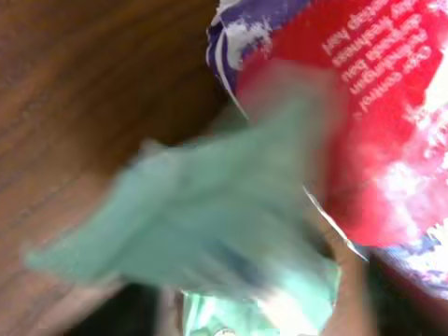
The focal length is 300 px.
To point right at the green packet @ (211, 214), I need to shift 1.3 cm to the left and 1.9 cm up.
The axial distance from the jaws to the green packet @ (211, 214) is 0.6 cm.
